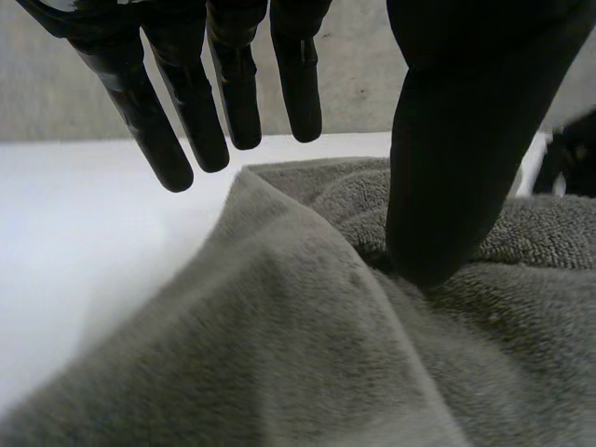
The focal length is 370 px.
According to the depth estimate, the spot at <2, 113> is 52.4 centimeters from the camera.
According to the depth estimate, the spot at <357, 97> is 67.9 centimeters from the camera.
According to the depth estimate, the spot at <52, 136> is 55.5 centimeters from the camera.
